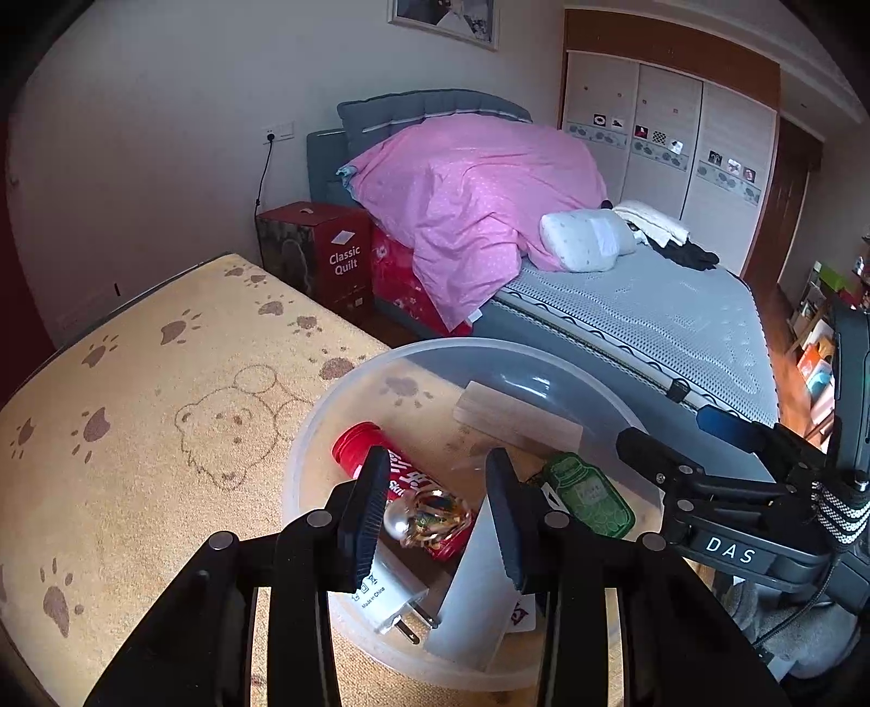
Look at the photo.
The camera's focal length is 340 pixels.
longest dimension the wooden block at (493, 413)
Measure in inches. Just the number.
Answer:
3.5
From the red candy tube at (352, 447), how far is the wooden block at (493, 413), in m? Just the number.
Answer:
0.097
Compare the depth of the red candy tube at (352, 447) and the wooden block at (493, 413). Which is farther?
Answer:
wooden block
